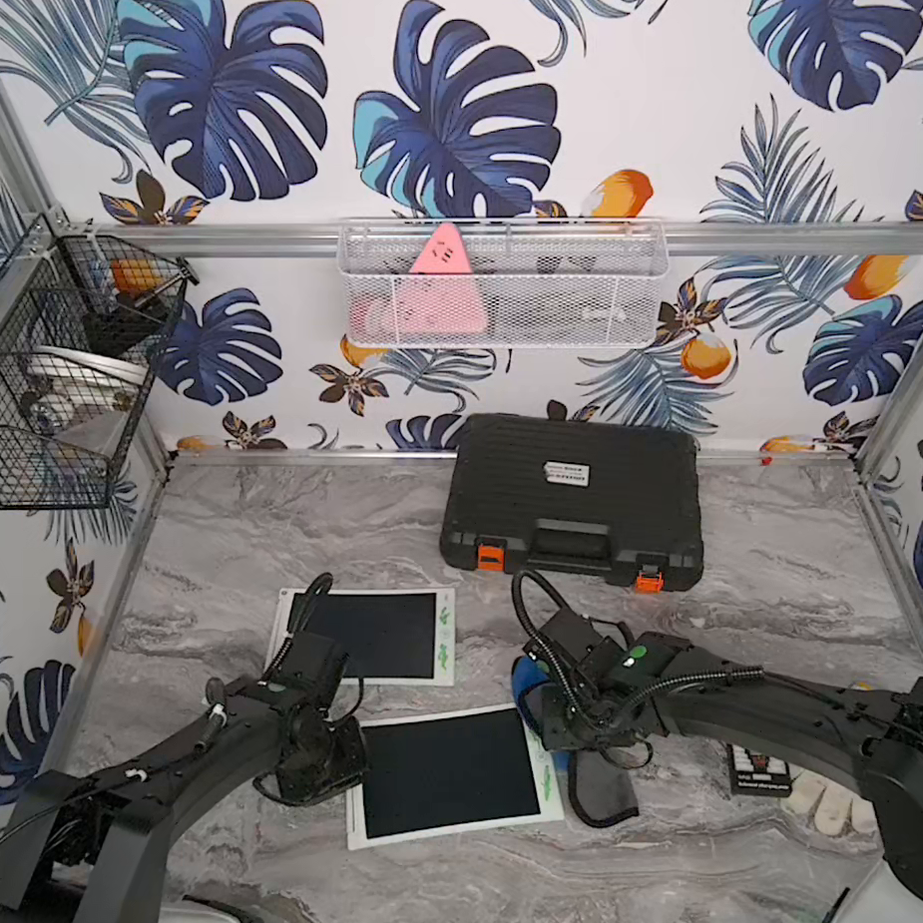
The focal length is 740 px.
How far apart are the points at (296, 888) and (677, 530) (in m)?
0.682
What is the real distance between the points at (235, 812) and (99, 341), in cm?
60.6
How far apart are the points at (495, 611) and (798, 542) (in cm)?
48.3
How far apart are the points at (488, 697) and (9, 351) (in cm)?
69.0
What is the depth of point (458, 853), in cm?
84.8
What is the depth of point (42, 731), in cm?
96.2
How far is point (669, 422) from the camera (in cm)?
124.1
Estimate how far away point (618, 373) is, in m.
1.156
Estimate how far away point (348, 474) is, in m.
1.228
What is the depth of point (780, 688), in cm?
55.7
